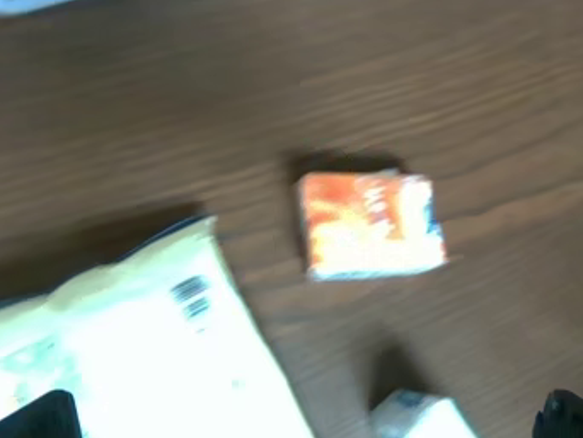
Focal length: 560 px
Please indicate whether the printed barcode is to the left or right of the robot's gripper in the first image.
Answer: Left.
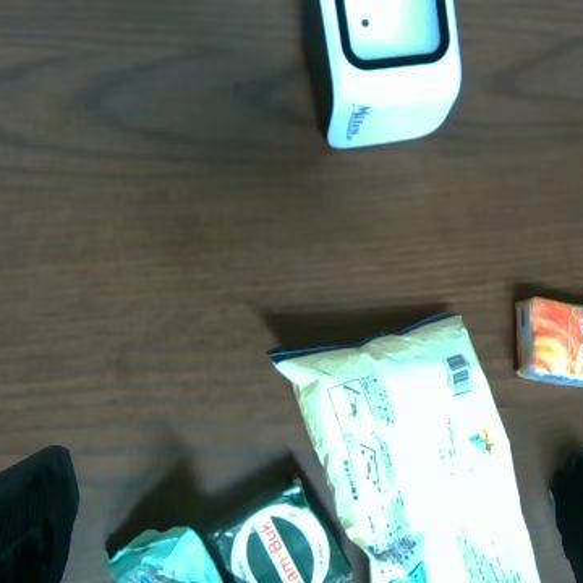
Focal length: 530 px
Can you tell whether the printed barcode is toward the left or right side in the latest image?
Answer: Right.
